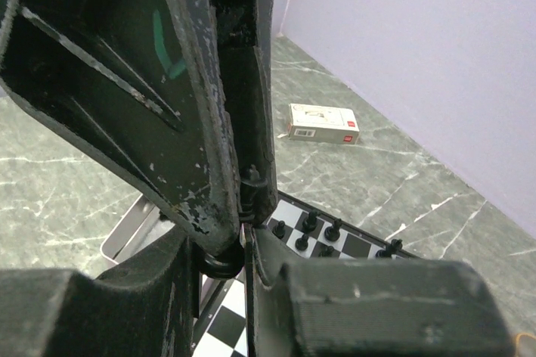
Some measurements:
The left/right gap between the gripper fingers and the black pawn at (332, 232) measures 4.8 inches right.
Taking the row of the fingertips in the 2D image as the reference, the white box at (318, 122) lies above it.
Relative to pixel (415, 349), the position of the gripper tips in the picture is higher.
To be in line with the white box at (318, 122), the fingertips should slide 5.2 inches right.
